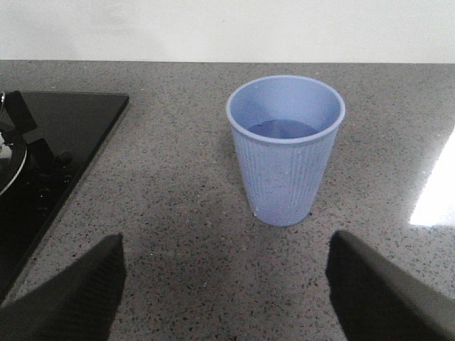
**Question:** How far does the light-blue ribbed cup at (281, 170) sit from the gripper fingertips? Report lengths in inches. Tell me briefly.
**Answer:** From the end effector fingertips to the light-blue ribbed cup at (281, 170) it is 5.0 in.

